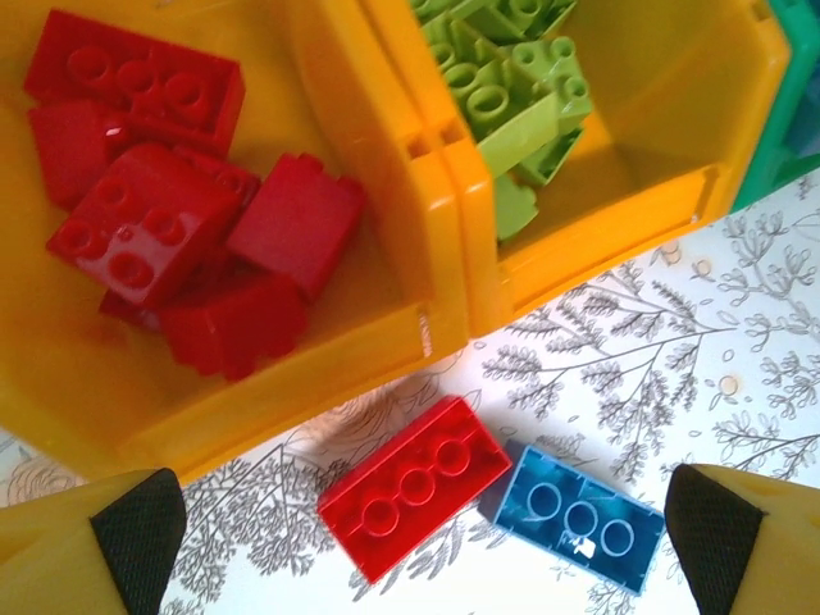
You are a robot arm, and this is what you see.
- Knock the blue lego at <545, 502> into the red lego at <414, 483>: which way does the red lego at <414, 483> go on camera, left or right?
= left
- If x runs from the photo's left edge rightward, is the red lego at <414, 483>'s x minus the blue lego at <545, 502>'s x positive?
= no
